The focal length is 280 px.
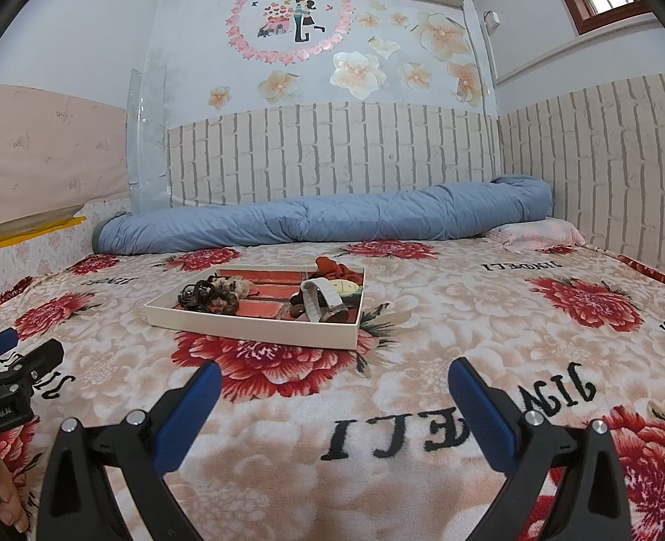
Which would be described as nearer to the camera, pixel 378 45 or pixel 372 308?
pixel 372 308

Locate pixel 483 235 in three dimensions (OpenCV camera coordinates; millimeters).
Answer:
(569, -134, 922)

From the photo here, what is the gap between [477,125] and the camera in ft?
3.938

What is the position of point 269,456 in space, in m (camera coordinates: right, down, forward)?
(-0.047, 0.138, 0.168)

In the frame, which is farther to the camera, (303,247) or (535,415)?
(303,247)

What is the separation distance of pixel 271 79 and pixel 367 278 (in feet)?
3.962

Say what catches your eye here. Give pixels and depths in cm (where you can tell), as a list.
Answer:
- pink pillow (538, 233): 76.8 cm
- white watch band (313, 298)

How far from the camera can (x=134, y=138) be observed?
1.132m

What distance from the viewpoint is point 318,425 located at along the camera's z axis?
0.203 metres

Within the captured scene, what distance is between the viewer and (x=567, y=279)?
0.479 metres

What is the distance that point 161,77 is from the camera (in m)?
1.073

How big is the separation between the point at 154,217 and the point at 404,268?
1001 mm

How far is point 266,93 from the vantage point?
3.817 ft

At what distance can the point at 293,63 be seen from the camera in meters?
1.117

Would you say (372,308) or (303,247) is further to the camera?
(303,247)

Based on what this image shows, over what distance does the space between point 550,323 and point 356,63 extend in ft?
4.627

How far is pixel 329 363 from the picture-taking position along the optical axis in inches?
11.76

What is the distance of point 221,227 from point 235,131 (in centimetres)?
63.7
